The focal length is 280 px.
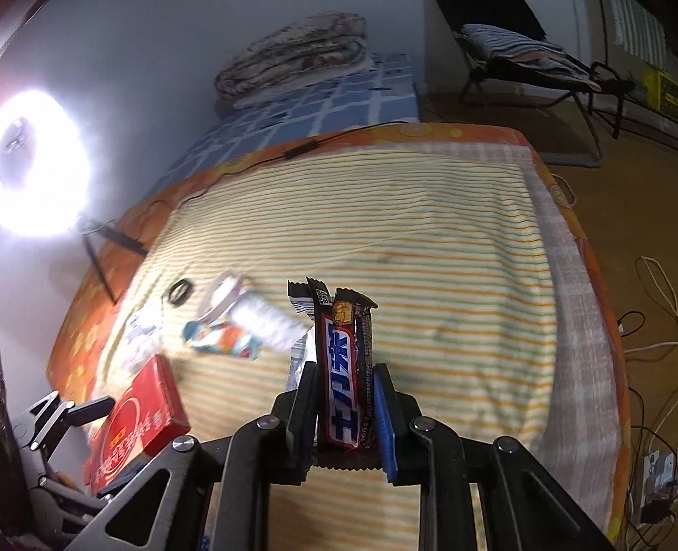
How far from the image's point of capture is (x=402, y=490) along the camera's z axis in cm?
14.7

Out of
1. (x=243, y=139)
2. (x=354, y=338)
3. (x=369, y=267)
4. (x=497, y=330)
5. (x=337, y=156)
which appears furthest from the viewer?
(x=243, y=139)

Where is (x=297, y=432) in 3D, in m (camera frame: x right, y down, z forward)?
(-0.012, 0.045, 0.071)

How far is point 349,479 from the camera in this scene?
161 mm

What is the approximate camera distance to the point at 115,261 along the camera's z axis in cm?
54.8

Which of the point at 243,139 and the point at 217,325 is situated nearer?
the point at 217,325

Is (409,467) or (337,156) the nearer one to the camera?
(409,467)

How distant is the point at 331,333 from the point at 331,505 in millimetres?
142

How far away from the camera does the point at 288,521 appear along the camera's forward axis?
0.487 feet

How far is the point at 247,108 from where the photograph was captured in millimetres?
1121

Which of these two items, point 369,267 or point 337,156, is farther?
point 337,156

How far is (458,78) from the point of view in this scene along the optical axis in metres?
1.24

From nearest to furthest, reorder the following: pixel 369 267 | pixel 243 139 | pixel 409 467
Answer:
pixel 409 467 < pixel 369 267 < pixel 243 139

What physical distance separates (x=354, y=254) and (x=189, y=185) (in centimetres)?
57.0

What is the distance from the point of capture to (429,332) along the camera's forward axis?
21.3cm

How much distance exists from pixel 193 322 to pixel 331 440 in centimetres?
23.9

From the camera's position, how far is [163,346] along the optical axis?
0.946ft

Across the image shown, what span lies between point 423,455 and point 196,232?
1.470 feet

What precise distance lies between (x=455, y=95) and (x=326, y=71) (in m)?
0.79

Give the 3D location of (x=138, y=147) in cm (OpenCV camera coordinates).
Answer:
(-81.0, -53.8, 83.4)

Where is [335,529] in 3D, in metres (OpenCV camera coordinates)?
(-0.003, 0.180, 0.138)

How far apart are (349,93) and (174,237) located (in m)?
0.70

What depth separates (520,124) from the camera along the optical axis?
959mm
